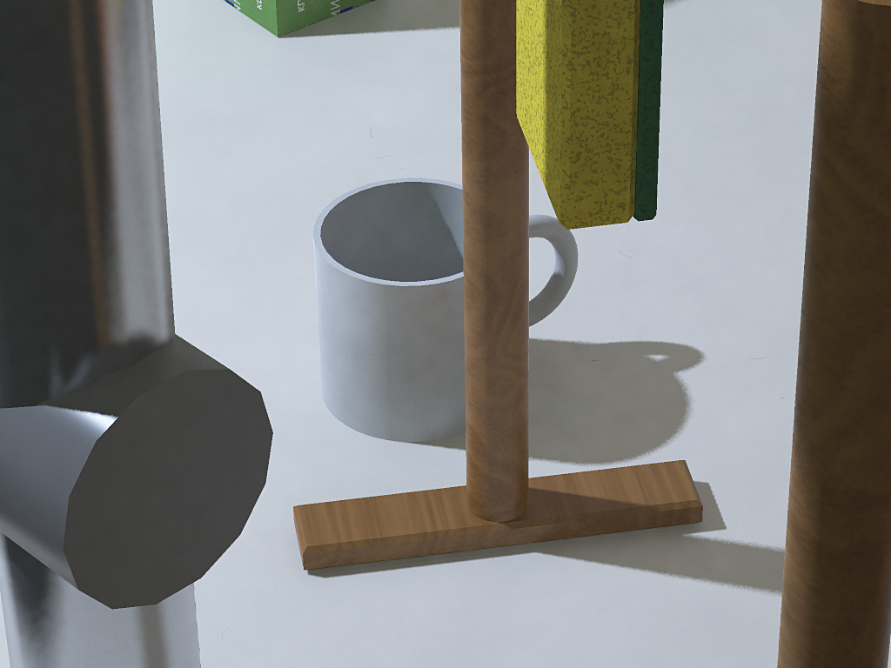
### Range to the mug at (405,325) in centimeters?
118.3 centimetres, roughly.

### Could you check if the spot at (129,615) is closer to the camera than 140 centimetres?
Yes.

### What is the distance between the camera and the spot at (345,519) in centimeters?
The spot at (345,519) sits about 115.8 centimetres away.

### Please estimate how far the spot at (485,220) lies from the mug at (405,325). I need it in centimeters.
Roughly 12.0 centimetres in a straight line.

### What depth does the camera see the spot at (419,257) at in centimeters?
It's roughly 125.7 centimetres from the lens.

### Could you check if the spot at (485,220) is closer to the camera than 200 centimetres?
Yes.

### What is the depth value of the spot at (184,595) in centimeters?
The camera is 93.0 centimetres from the spot at (184,595).

